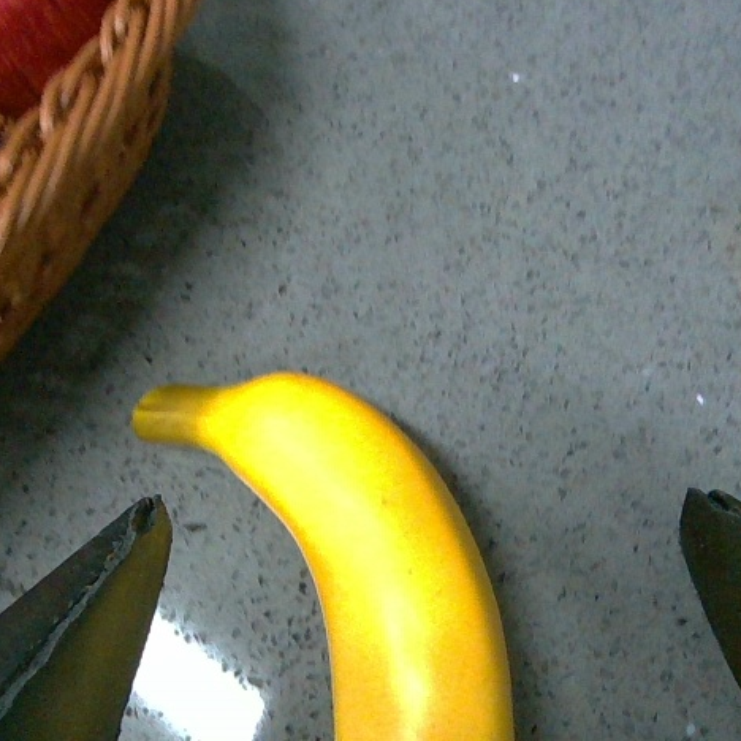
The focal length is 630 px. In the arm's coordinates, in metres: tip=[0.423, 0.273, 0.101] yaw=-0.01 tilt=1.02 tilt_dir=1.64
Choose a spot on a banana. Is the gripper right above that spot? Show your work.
Banana: pixel (418, 654)
Spot straight below the gripper: (411, 551)
Gap right in the image ≈ 0.001 m
Gap up in the image ≈ -0.019 m
Image right, in the arm's axes = (cos(yaw), sin(yaw)) = (cos(-0.01), sin(-0.01)) = (1.000, -0.010)
Image up, in the arm's axes = (-sin(yaw), cos(yaw)) = (0.010, 1.000)
Move = gap right × image right + gap up × image up = 0.001 × (1.000, -0.010) + (-0.019) × (0.010, 1.000) = (0.001, -0.019) m
New position = tip + move = (0.423, 0.273) + (0.001, -0.019) = (0.424, 0.254) m
Length of the move = √(0.001² + (-0.019)²) = 0.019 m
Lined up (within 0.02 m)? 0.019 < 0.02, so yes
